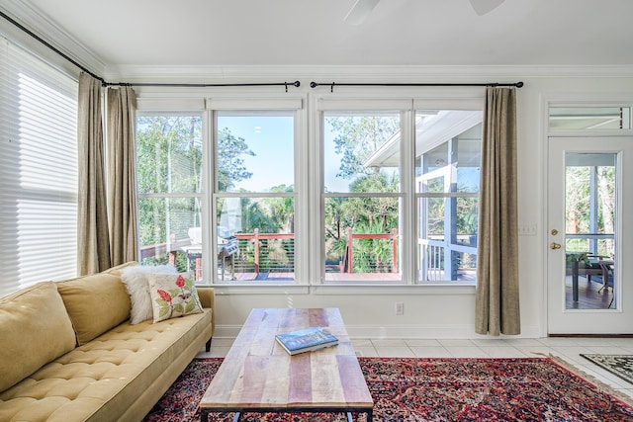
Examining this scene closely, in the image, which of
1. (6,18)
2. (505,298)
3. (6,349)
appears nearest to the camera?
(6,349)

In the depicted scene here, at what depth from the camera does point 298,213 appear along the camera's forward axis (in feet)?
10.2

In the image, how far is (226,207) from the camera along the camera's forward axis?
3.11 metres

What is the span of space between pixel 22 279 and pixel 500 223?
12.8 ft

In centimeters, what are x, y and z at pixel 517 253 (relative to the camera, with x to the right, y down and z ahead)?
(190, 40, 288)

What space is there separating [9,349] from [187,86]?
2477mm

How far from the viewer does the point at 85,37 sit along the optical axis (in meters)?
2.50

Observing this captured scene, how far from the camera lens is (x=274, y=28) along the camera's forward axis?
93.4 inches

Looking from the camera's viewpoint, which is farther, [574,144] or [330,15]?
[574,144]

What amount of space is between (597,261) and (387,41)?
3.01 meters

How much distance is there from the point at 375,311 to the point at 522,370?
4.09ft

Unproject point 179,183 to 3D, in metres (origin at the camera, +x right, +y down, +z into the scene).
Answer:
(-1.40, -0.28, 3.10)

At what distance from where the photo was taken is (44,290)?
1.77 meters

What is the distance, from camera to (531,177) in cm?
304

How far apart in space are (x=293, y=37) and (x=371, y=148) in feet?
4.11

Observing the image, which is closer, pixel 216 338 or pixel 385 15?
pixel 385 15

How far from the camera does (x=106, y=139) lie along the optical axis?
293 centimetres

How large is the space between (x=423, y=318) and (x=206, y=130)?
289 cm

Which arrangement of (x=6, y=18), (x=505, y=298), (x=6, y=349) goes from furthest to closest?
1. (x=505, y=298)
2. (x=6, y=18)
3. (x=6, y=349)

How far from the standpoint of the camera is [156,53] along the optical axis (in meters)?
2.76

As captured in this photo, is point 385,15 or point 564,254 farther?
point 564,254

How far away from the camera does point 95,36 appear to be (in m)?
2.49

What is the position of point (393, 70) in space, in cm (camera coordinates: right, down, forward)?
(76, -139, 300)
